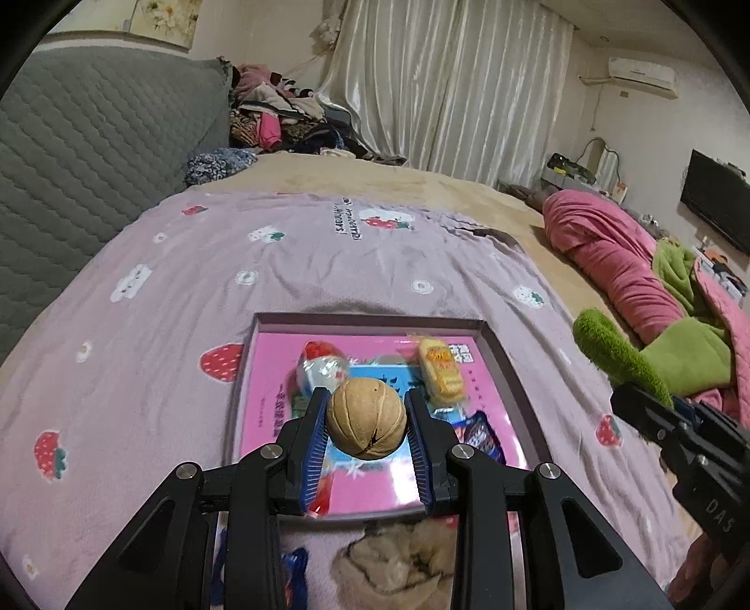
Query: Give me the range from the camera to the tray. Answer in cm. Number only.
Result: 32.7
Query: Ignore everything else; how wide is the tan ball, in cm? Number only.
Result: 2.9
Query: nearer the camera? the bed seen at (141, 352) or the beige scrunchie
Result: beige scrunchie
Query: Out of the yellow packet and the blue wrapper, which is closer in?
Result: blue wrapper
